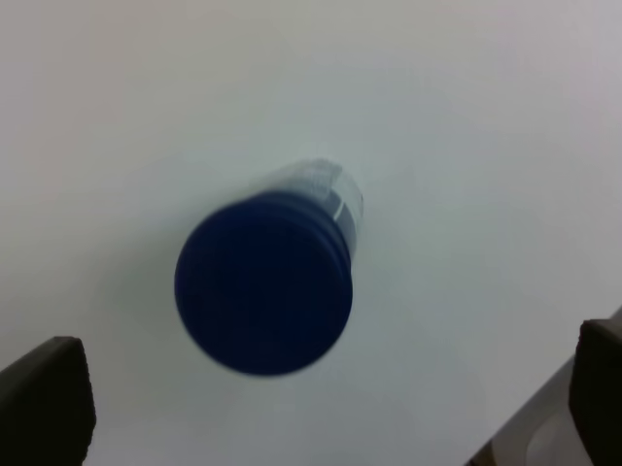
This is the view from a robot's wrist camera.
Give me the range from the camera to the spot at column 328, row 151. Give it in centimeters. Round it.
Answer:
It's roughly 32 cm from the lens.
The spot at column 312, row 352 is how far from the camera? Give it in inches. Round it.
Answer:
Its depth is about 6 in.
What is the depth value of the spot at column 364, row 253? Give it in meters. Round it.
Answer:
The depth is 0.33 m.
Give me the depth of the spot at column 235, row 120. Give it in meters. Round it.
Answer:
The depth is 0.32 m.
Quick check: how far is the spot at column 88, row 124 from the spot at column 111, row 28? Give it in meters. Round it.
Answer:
Roughly 0.05 m in a straight line.
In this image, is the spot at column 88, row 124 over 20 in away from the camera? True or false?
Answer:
False
